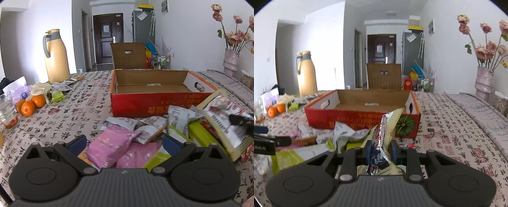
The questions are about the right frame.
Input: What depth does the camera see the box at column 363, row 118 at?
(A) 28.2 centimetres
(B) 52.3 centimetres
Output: (A) 28.2 centimetres
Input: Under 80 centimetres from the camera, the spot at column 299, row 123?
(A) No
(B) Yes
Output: (B) Yes
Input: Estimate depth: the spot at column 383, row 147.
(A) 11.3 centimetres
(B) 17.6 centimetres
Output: (A) 11.3 centimetres
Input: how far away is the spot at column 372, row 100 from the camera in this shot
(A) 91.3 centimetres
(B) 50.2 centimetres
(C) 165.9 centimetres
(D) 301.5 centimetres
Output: (B) 50.2 centimetres
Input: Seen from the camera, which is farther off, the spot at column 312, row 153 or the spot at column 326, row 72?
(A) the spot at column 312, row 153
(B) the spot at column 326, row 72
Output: (B) the spot at column 326, row 72
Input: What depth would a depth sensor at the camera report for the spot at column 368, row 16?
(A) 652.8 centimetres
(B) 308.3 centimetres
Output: (B) 308.3 centimetres
